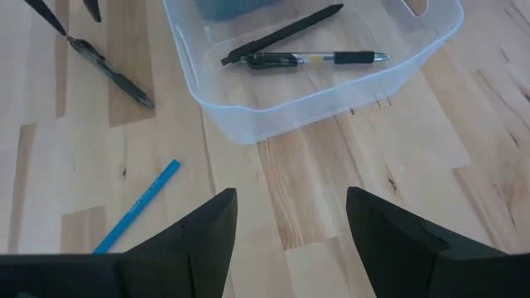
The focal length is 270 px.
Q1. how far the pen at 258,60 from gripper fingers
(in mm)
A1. roughly 186 mm

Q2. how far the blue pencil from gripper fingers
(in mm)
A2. roughly 166 mm

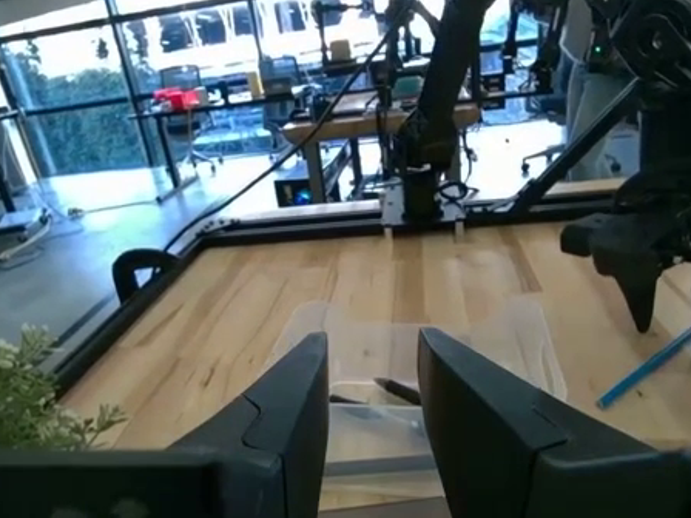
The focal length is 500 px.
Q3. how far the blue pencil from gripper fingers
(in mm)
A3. roughly 450 mm

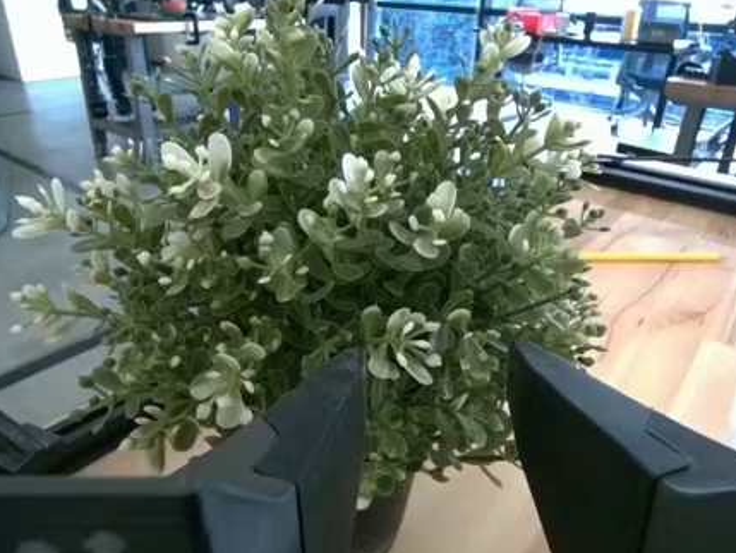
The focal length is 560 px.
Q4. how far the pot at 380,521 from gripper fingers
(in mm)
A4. roughly 154 mm

